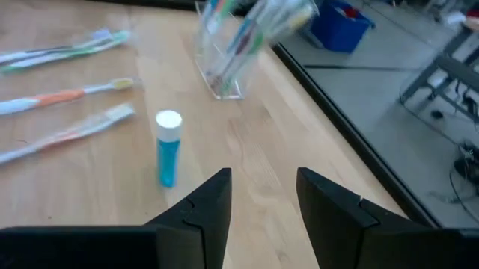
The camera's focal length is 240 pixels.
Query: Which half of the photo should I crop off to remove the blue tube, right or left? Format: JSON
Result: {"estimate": "left"}
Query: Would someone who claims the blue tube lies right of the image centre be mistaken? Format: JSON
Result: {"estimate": "yes"}
